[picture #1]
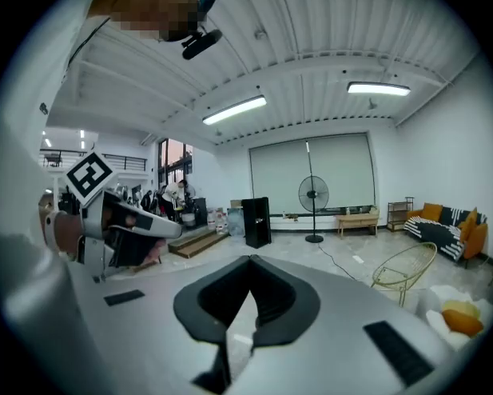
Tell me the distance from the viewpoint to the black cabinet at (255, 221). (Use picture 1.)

7.8 ft

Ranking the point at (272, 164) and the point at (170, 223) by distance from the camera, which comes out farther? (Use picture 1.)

the point at (272, 164)

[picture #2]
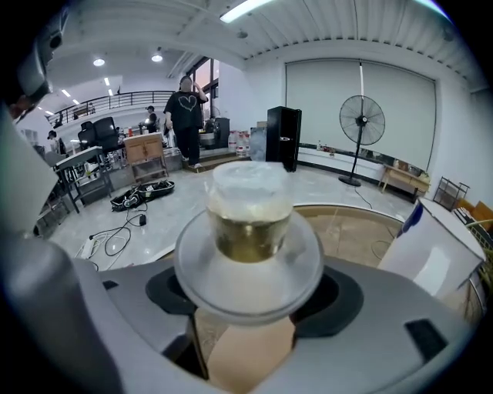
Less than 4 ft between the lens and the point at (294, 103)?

nope

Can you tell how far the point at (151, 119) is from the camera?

15.5 ft

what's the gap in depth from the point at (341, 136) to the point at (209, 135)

2.3 ft

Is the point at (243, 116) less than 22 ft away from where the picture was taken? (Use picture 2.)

yep

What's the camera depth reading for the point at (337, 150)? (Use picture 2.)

7.0 ft

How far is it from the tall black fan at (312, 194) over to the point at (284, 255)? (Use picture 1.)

4.6 ft

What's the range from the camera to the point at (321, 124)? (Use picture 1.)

8.6 ft

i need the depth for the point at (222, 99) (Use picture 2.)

11.1 ft

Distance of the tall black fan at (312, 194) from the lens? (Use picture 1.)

7.9 ft

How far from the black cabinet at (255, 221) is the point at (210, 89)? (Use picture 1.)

8.3 ft

